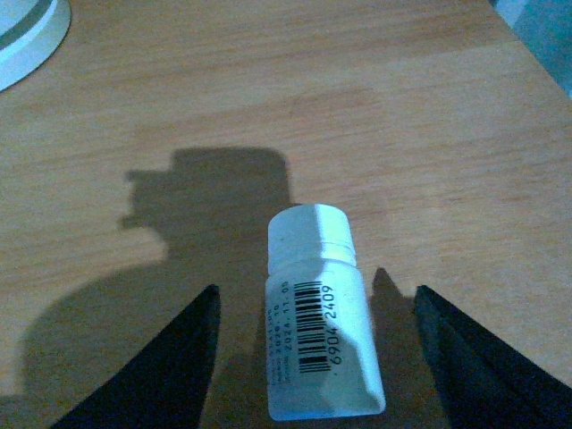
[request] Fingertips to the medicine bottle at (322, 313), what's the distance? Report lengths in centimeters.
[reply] Roughly 0.8 centimeters
